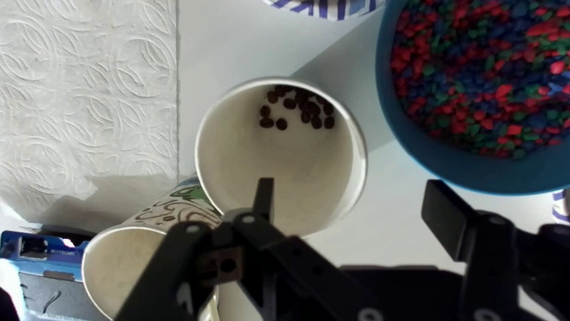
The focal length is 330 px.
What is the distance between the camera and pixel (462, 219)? 12.8 centimeters
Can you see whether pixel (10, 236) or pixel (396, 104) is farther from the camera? pixel (10, 236)
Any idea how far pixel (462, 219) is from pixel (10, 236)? 37.7 centimeters
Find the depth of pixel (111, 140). 29.7 centimeters
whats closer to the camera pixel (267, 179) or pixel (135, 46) pixel (267, 179)
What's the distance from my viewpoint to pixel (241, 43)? 25.8 centimeters
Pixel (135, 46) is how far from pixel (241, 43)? 8.7 centimeters
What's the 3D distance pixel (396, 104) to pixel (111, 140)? 24.6 centimeters
